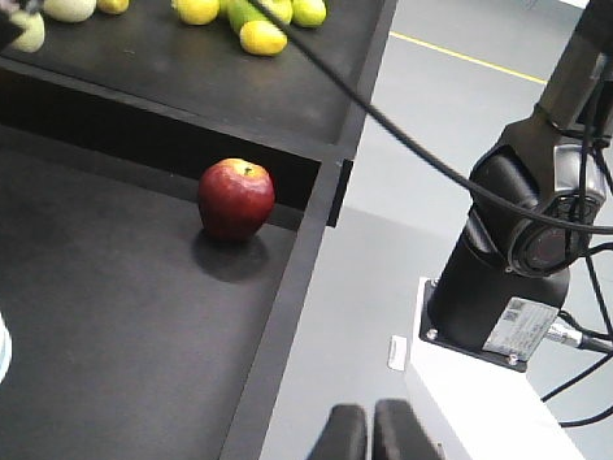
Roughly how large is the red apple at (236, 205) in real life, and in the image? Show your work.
Physical size ≈ 8.4 cm
Opposite edges: (236, 159), (236, 241)
Apparent size = 241 - 159 = 82 px
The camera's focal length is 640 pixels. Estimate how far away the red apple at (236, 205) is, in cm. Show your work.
Depth = focal length · physical size / apparent size = 640 · 8.4 / 82 = 65.6 cm
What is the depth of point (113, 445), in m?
0.468
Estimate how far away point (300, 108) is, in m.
0.975
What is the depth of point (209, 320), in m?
0.591
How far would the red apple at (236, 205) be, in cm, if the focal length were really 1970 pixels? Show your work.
Depth = focal length · physical size / apparent size = 1970 · 8.4 / 82 = 201.8 cm
